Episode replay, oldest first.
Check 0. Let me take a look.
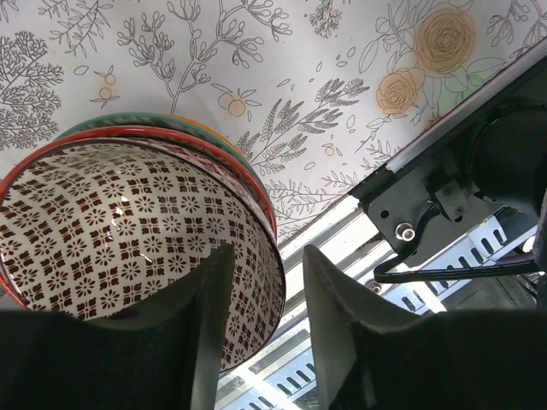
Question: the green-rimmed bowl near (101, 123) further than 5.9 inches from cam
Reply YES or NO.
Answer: NO

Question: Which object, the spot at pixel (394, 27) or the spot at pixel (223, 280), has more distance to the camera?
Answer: the spot at pixel (394, 27)

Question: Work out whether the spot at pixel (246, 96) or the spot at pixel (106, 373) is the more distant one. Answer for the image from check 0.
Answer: the spot at pixel (246, 96)

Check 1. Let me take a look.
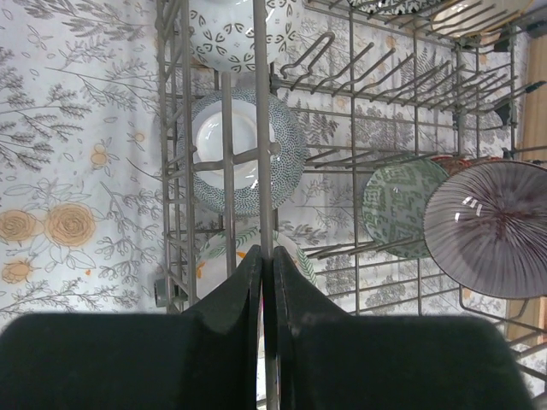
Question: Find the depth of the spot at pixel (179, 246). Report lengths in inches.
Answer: 12.6 inches

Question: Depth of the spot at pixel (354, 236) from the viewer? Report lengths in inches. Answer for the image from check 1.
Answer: 17.4 inches

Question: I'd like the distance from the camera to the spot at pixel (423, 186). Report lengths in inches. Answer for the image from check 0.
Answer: 9.0 inches

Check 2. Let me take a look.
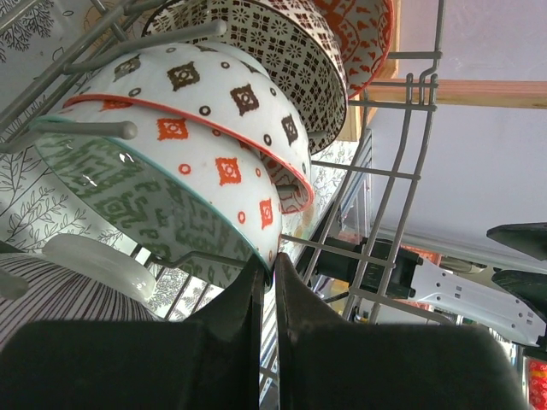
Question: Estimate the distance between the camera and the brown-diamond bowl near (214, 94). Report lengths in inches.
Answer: 4.3 inches

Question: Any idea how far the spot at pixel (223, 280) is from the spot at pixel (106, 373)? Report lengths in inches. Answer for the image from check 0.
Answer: 3.0 inches

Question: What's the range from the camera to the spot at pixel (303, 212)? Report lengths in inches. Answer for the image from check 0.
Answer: 9.4 inches

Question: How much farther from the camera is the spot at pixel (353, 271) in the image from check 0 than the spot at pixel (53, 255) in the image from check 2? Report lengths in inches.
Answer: 5.3 inches

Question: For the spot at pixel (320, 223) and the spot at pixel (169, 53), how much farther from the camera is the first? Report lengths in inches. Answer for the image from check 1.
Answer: 3.3 inches

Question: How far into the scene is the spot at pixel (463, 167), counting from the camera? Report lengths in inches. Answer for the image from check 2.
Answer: 26.8 inches

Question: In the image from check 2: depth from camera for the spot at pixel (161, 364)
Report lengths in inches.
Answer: 1.2 inches

